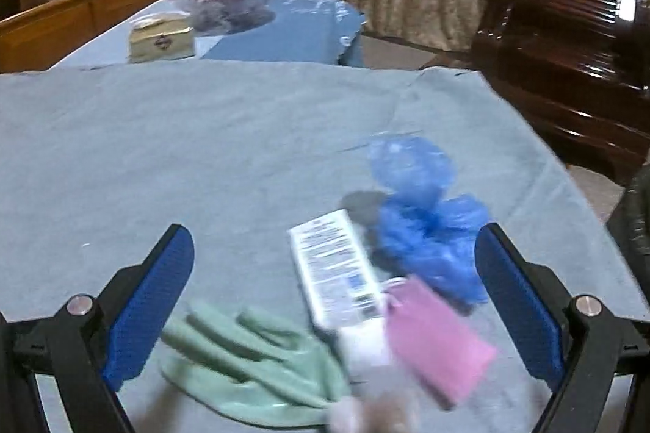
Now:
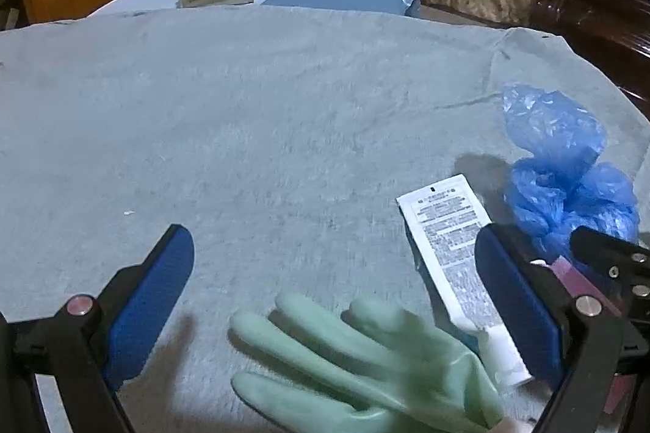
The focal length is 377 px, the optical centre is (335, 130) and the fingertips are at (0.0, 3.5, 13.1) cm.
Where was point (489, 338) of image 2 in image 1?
[342, 336]
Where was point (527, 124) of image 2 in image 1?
[390, 167]
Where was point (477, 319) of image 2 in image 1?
[335, 322]
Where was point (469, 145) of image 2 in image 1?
[360, 183]
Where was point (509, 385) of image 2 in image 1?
[352, 371]
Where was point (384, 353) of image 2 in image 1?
[264, 345]
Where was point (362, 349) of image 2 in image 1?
[248, 341]
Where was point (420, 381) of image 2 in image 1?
[288, 366]
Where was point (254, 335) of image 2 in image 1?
[175, 332]
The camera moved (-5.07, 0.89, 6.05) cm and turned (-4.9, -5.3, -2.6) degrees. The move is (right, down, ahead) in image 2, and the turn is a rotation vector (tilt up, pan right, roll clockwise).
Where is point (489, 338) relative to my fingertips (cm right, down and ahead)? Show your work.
In image 1: (342, 336)
Lens distortion: too large to triangulate
Depth by eye ≈ 13.6 cm
Right of the camera ≈ 6.7 cm
Down from the camera ≈ 9.1 cm
From the fingertips = (right, down, depth) - fingertips = (6.7, 9.1, 13.6) - (0.0, 3.5, 13.1) = (6.7, 5.6, 0.5) cm
Is that point where the fingertips would close? no
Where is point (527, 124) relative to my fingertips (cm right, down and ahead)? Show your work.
In image 1: (390, 167)
Lens distortion: too large to triangulate
Depth by eye ≈ 19.8 cm
Right of the camera ≈ 11.2 cm
Down from the camera ≈ -0.4 cm
From the fingertips = (right, down, depth) - fingertips = (11.2, -0.4, 19.8) - (0.0, 3.5, 13.1) = (11.2, -3.9, 6.7) cm
Is that point where the fingertips would close? no
